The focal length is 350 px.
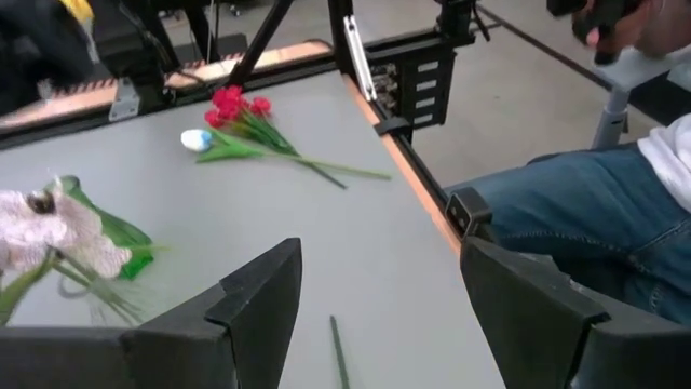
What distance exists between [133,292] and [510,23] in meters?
3.33

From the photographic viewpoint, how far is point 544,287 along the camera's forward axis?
7.1 cm

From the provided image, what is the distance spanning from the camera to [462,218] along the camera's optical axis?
0.39m

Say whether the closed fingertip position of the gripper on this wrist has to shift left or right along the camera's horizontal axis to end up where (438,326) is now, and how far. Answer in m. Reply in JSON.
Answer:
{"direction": "right", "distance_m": 0.080}

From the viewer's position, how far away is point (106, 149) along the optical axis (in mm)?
586

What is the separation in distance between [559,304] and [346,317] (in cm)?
31.7

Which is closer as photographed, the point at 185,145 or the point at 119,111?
the point at 185,145

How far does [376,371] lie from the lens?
1.064 ft

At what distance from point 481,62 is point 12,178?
8.463ft

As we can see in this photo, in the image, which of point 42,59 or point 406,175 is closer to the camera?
point 42,59

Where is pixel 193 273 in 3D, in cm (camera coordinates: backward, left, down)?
(-41.1, 18.2, 8.9)

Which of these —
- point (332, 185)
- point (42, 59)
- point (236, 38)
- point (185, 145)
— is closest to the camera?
point (42, 59)

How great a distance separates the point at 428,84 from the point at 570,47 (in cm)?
244.1

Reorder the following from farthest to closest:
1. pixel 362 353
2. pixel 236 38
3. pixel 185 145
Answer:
pixel 236 38 > pixel 185 145 > pixel 362 353

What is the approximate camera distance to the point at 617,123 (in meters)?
0.71

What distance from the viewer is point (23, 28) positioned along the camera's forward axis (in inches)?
8.39

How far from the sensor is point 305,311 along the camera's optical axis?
1.210ft

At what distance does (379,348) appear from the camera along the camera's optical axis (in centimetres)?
33.8

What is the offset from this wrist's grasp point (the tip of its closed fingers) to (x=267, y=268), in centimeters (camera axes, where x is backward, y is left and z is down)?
(2.7, 2.9, -0.2)

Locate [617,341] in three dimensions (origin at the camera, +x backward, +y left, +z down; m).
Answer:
(-0.052, -0.040, 0.022)

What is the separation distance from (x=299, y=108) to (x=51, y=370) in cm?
61.9

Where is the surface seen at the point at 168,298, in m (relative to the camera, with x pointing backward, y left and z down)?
(-0.391, 0.202, 0.113)

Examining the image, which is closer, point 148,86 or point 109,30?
point 109,30

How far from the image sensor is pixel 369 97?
63.5cm

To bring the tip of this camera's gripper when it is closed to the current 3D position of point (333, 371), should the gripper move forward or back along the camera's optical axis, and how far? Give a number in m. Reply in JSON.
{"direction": "forward", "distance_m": 0.218}

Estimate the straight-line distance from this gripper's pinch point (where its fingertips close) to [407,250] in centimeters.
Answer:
30.8
